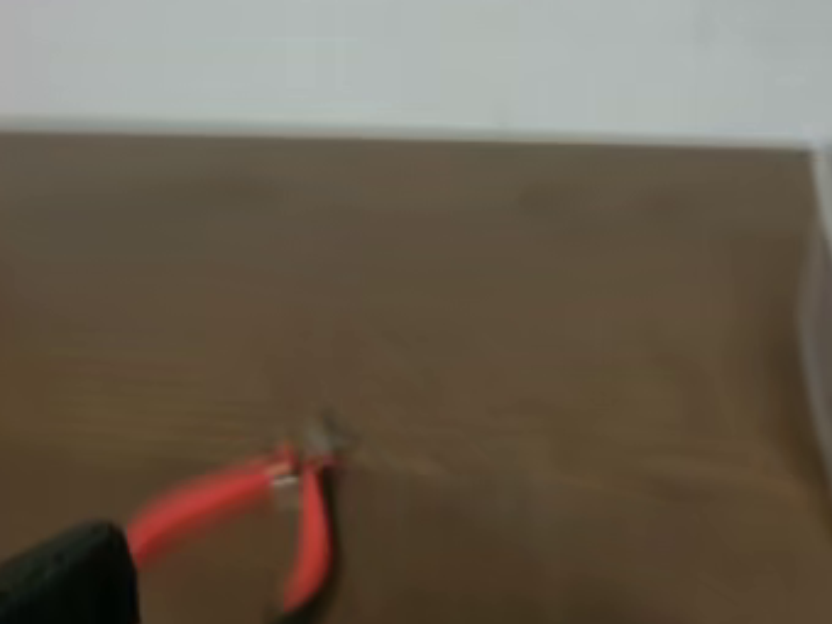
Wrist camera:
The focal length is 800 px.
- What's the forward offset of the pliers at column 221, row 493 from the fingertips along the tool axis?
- Roughly 7.0in
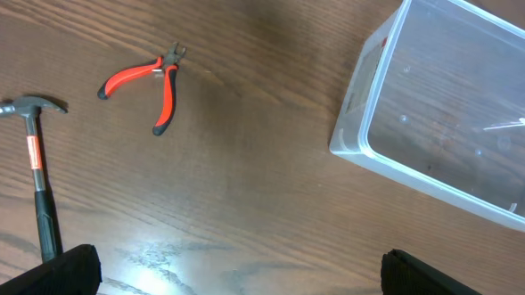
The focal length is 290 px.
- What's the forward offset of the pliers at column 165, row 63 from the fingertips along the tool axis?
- Roughly 11.1in
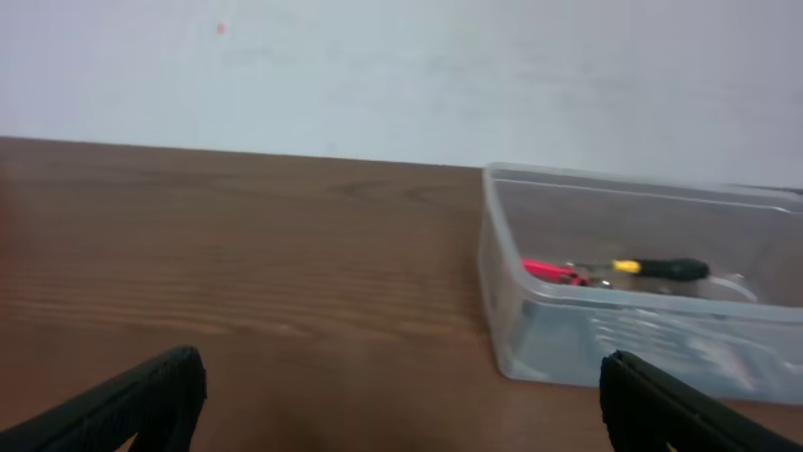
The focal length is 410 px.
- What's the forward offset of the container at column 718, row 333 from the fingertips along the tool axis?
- Roughly 4.9in
